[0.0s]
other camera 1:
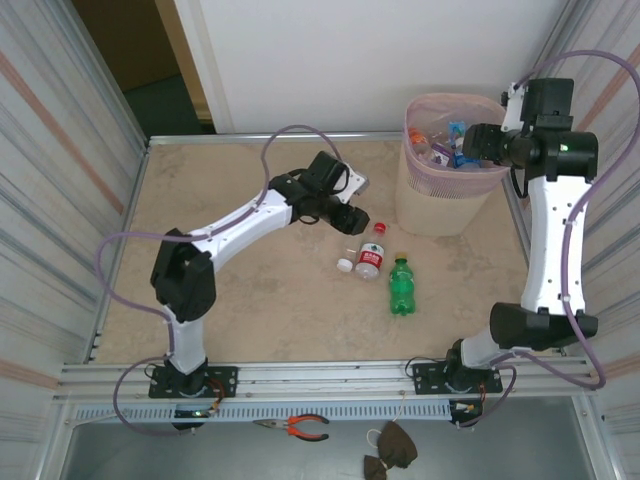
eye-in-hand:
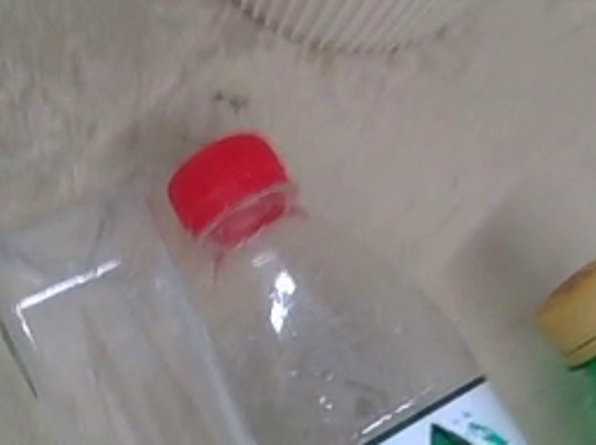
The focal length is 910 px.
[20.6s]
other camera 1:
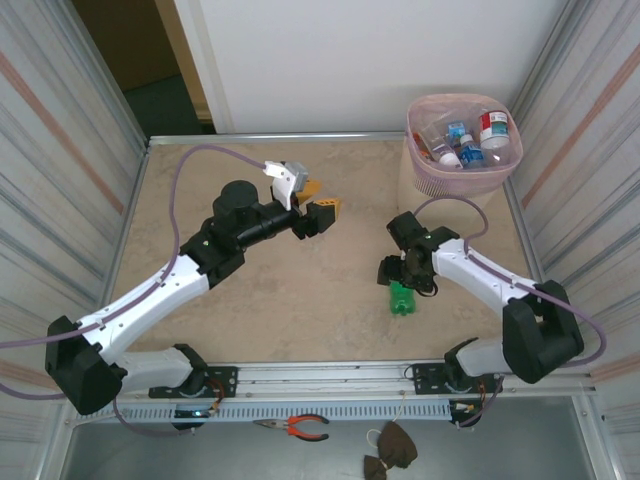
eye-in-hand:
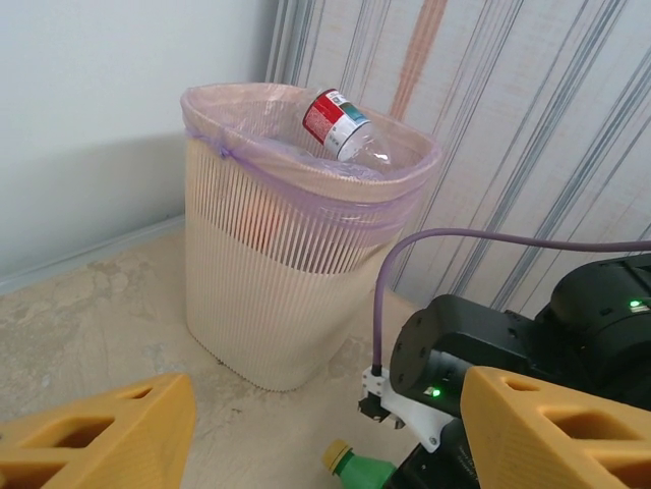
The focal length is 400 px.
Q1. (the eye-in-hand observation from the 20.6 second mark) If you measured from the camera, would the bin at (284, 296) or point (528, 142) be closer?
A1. bin at (284, 296)

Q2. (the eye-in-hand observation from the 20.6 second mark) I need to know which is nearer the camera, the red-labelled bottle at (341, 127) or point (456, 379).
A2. point (456, 379)

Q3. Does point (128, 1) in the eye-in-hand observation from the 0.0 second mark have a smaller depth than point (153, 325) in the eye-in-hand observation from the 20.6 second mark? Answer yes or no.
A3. yes

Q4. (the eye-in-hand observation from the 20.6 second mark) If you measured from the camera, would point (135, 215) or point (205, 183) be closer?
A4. point (205, 183)

